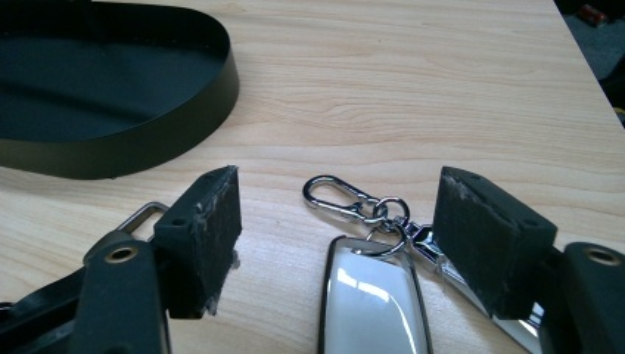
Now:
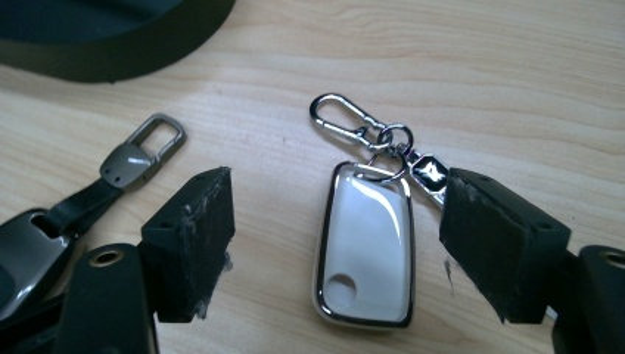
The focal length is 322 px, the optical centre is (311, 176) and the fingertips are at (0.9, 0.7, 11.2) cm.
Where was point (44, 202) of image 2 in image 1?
[15, 297]
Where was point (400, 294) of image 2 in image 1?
out of view
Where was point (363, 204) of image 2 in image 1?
[364, 277]
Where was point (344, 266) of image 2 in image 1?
[347, 346]
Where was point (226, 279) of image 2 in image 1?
out of view
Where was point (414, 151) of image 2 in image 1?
[412, 223]
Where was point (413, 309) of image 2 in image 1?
out of view
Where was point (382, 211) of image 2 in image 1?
[386, 286]
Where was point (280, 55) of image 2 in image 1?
[274, 146]
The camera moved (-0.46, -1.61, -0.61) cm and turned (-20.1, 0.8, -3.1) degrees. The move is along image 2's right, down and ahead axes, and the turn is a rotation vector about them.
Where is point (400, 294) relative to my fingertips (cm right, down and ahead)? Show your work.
In image 1: out of view, so can't triangulate
Depth by eye ~ 12.6 cm
Right of the camera = (x - centre x) * depth / focal length = (400 - 311) * 12.6 / 322 = 3.5 cm
Down from the camera = (y - centre y) * depth / focal length = (294 - 176) * 12.6 / 322 = 4.6 cm
Offset = (right, down, depth) - fingertips = (3.5, 4.6, 12.6) - (0.9, 0.7, 11.2) = (2.6, 3.9, 1.4) cm
If I closed now, would that point be between the fingertips? no
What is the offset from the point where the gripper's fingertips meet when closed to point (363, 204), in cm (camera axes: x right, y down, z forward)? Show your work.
In image 1: (364, 277)
Lens distortion: small
Corrected for the turn = (364, 277) rotated by (20.1, -0.8, 3.1) degrees = (355, 163)
Disparity in y = 163 - 204 = -41 px
Pixels from centre = 163 - 176 = -13 px
Depth = (focal length * move down - pixels from centre * move ahead) / disparity = (322 * (-1.61) - (-13) * (-0.61)) / (-41) = (-518.42 - 7.93) / (-41) = -526.35 / (-41) = 12.8 cm
Right of the camera = (x - centre x) * depth / focal length = (363 - 311) * 12.8 / 322 = 2.1 cm
Down from the camera = (y - centre y) * depth / focal length = (204 - 176) * 12.8 / 322 = 1.1 cm
Offset = (right, down, depth) - fingertips = (2.1, 1.1, 12.8) - (0.9, 0.7, 11.2) = (1.2, 0.4, 1.6) cm
If I closed now, would that point be between the fingertips? maybe
